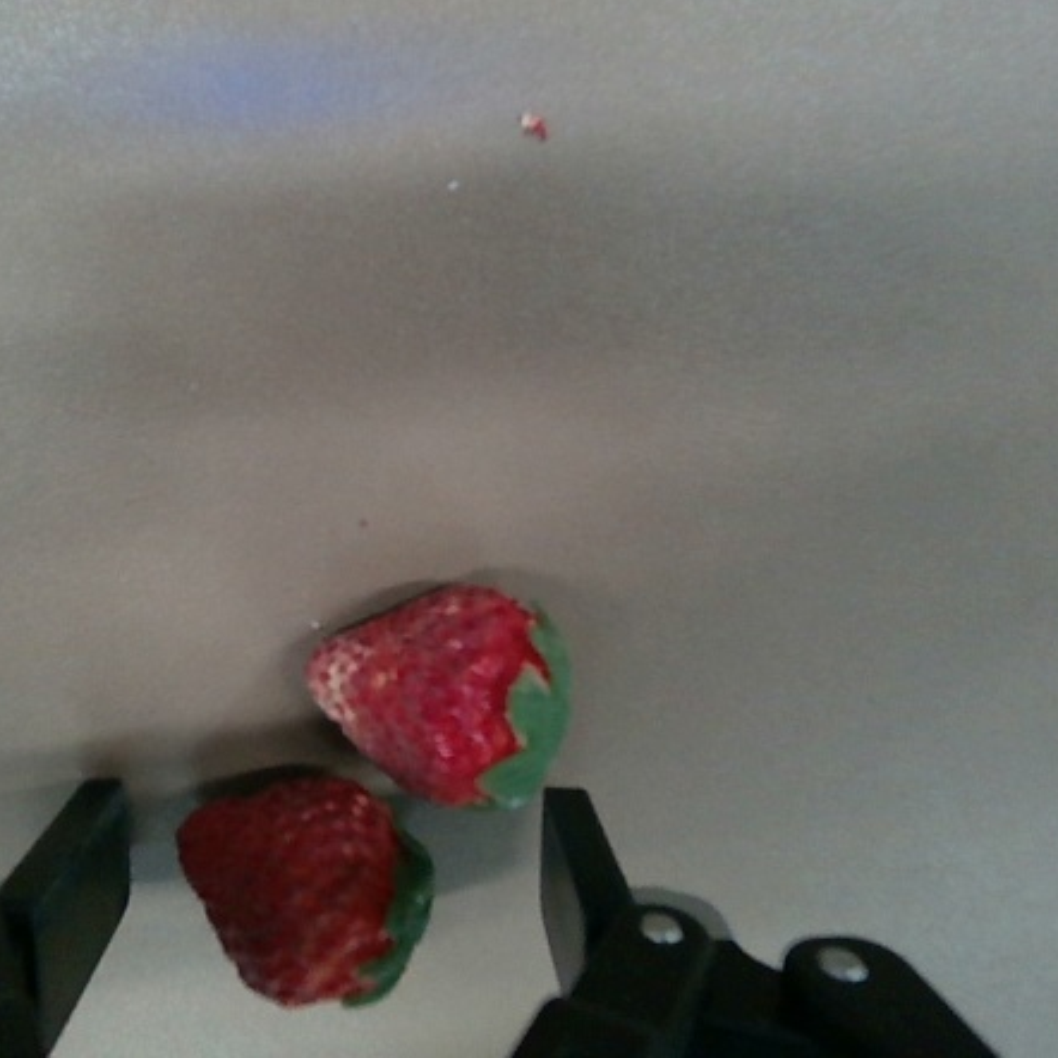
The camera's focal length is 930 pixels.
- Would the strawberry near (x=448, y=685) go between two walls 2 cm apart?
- no
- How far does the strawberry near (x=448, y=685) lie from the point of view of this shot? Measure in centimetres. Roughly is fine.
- about 12 cm
